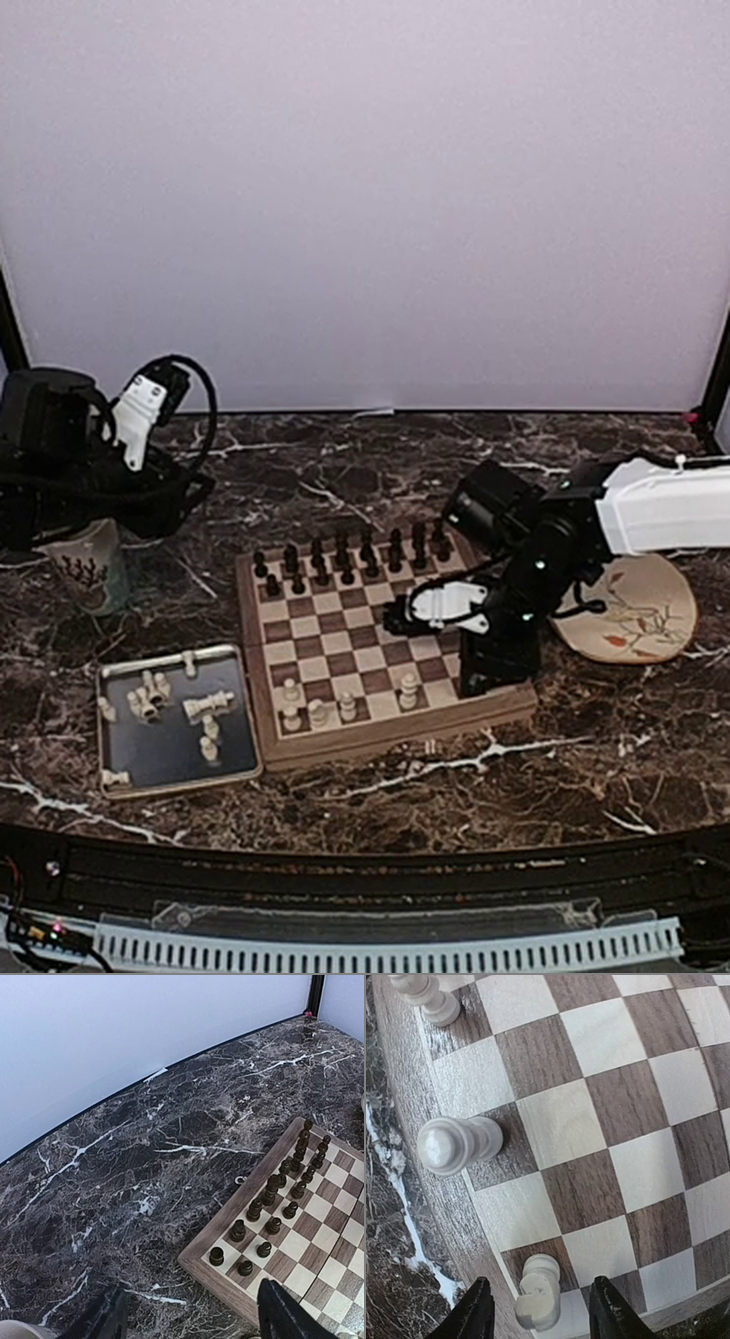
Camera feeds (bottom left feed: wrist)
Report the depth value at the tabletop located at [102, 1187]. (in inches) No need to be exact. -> Approximately 15 in.
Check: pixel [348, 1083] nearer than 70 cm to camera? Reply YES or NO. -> YES
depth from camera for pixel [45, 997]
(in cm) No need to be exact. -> 32 cm from the camera.
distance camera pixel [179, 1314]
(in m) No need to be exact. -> Estimated at 0.27 m.
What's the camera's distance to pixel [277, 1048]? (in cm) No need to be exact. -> I'd estimate 55 cm.
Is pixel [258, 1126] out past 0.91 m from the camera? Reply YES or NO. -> NO
